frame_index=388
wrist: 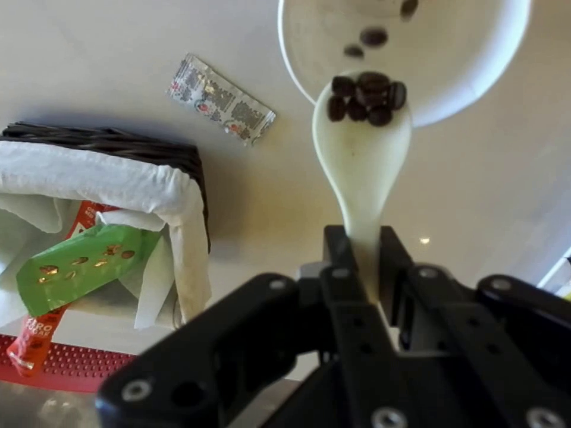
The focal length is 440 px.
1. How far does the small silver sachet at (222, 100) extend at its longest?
Probably 7.6cm.
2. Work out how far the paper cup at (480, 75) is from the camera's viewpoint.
It's 17.5cm away.
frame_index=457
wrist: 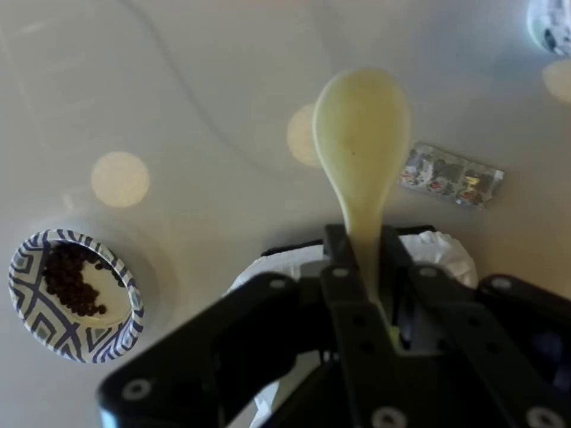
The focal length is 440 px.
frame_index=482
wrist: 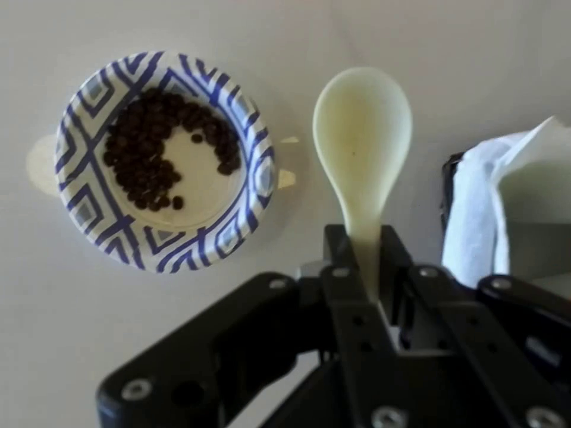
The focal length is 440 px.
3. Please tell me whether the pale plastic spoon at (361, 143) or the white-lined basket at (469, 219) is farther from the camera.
Farther: the white-lined basket
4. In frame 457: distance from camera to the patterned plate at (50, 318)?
Roughly 47.3cm from the viewpoint.
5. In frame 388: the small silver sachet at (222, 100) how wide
Best guess: 3.4cm.
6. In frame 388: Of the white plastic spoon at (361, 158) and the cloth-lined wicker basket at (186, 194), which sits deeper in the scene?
The cloth-lined wicker basket is further away.
